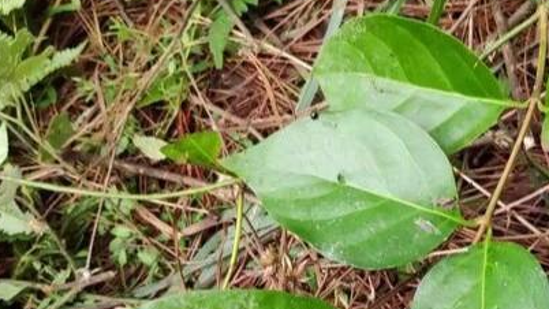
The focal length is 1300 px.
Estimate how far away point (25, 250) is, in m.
0.539
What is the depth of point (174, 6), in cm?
53.4
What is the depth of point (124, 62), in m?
0.542
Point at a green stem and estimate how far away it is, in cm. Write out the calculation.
Position in the image: (235, 237)
Edges: (227, 289), (242, 187)
Apparent size = sqrt((242 - 227)^2 + (289 - 187)^2) = 103 px
True size: about 3.5 cm
Depth = focal length * true size / apparent size = 1300 * 3.5 / 103 = 44.2 cm
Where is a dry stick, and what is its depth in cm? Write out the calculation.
Position in the image: (522, 130)
Edges: (475, 242), (544, 4)
Apparent size = sqrt((544 - 475)^2 + (242 - 4)^2) = 248 px
True size: about 7.4 cm
Depth = focal length * true size / apparent size = 1300 * 7.4 / 248 = 38.8 cm
